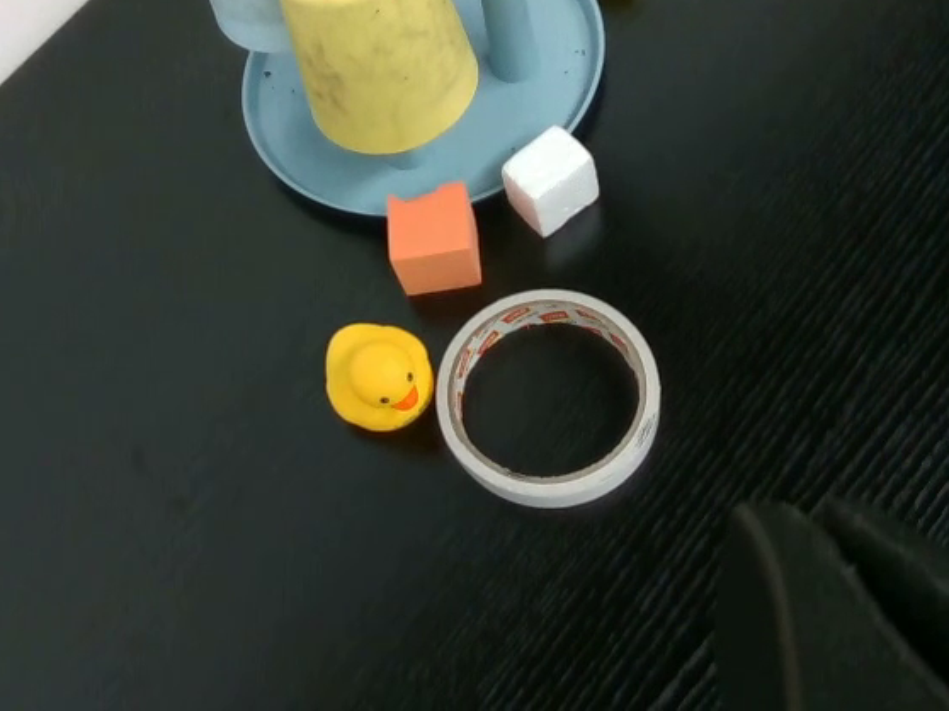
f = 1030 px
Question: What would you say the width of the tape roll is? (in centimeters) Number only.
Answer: 9.4

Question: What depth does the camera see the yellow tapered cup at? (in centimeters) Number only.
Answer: 44.1

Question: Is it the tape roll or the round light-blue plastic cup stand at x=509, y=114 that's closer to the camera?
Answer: tape roll

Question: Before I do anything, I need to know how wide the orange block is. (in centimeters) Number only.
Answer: 4.1

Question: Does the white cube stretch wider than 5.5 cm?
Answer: nope

